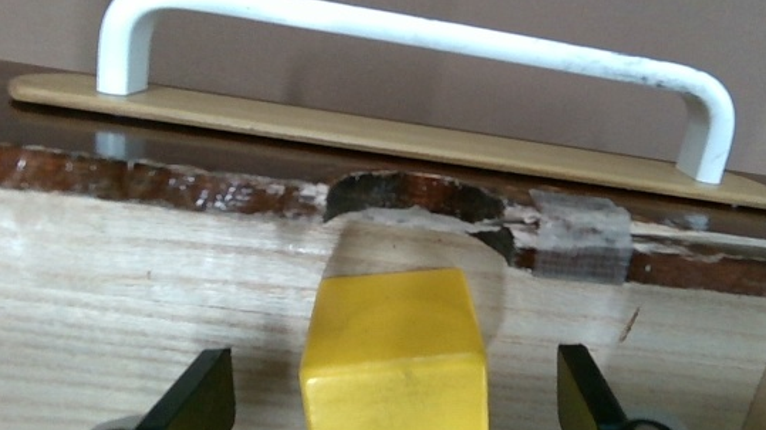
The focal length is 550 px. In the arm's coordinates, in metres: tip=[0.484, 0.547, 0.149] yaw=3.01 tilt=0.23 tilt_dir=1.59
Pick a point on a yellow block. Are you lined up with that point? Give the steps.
Yellow block: pixel (392, 372)
Going straight down, the gripper lands at: (396, 355)
Error right in the image: about -0.001 m
Error up in the image: about 0.012 m (measured parallel to the ground, though from here the point appears below the landing spot)
Image right, in the arm's axes = (cos(yaw), sin(yaw)) = (cos(3.01), sin(3.01)) = (-0.991, 0.131)
Image up, in the arm's axes = (-sin(yaw), cos(yaw)) = (-0.131, -0.991)
Move = error right * image right + error up * image up = -0.001 * (-0.991, 0.131) + 0.012 * (-0.131, -0.991) = (-0.001, -0.012) m
New position = tip + move = (0.484, 0.547) + (-0.001, -0.012) = (0.483, 0.535) m
Distance to move = sqrt((-0.001)^2 + (-0.012)^2) = 0.012 m
Lined up (within 0.02 m)? 0.012 < 0.02, so yes
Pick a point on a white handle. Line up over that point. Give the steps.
White handle: pixel (127, 26)
Going straight down, the gripper lands at: (396, 355)
Error right in the image: about -0.061 m
Error up in the image: about 0.097 m
Image right, in the arm's axes = (cos(yaw), sin(yaw)) = (cos(3.01), sin(3.01)) = (-0.991, 0.131)
Image up, in the arm's axes = (-sin(yaw), cos(yaw)) = (-0.131, -0.991)
Move = error right * image right + error up * image up = -0.061 * (-0.991, 0.131) + 0.097 * (-0.131, -0.991) = (0.048, -0.104) m
New position = tip + move = (0.484, 0.547) + (0.048, -0.104) = (0.532, 0.443) m
Distance to move = sqrt(0.048^2 + (-0.104)^2) = 0.115 m
Lined up before moving (within 0.02 m)? 0.115 >= 0.02, so no
